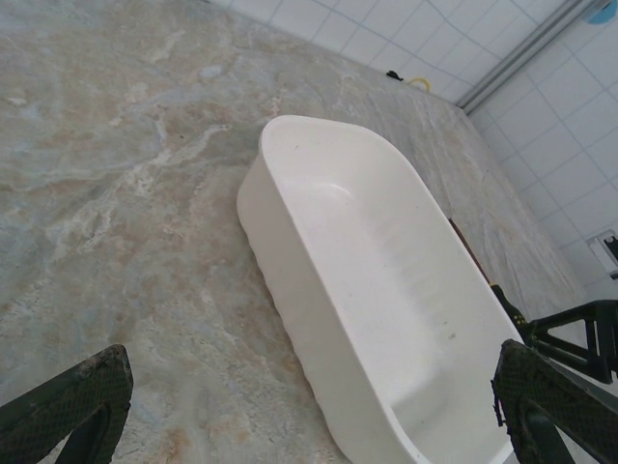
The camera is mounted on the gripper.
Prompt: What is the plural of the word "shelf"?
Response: Shelves

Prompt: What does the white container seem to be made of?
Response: It seems to be made of smooth, hard plastic.

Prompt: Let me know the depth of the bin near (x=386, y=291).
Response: 0.323 m

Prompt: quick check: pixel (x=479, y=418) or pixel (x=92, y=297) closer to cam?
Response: pixel (x=92, y=297)

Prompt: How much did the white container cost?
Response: The photo can't show what the white container cost.

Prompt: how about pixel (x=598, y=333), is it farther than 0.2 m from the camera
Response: yes

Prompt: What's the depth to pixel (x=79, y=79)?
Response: 0.263 m

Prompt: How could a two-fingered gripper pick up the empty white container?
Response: It could pinch one of the upright walls at the rim, with one finger inside and one outside, and lift slowly so it doesn't tip.

